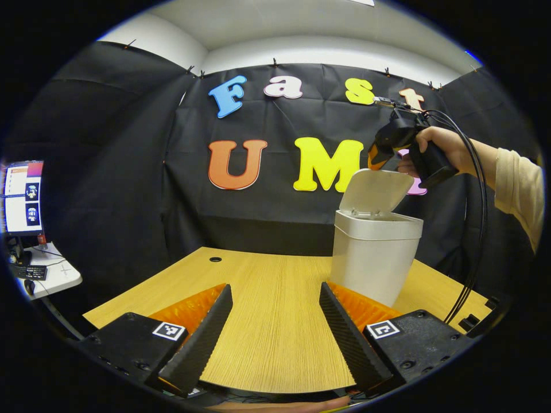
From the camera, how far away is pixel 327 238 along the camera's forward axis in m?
0.803

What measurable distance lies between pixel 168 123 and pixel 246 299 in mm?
1031

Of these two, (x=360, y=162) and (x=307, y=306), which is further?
(x=360, y=162)

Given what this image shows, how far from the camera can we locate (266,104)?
86.0cm

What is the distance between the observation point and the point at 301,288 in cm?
49.8

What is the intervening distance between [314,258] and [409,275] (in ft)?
1.407

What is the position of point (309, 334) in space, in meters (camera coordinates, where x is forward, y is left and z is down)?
(0.287, -0.068, 0.298)

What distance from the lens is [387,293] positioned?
0.313 m

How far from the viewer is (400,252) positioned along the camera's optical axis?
0.991 feet

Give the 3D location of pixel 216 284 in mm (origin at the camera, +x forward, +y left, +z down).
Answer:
(491, 180, 269)

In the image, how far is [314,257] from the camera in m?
0.788

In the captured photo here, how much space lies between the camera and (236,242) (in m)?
0.825

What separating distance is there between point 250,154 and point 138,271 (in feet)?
2.777

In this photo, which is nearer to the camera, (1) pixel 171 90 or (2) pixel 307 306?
(2) pixel 307 306

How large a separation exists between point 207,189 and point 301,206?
1.483 feet

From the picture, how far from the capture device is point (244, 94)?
86.5 cm

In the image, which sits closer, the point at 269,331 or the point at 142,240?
the point at 269,331

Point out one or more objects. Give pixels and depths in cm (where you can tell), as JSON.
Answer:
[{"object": "cream sleeve", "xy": [519, 192]}, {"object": "small white side desk", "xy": [51, 275]}, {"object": "light wooden tabletop", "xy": [269, 321], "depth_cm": 33.4}]
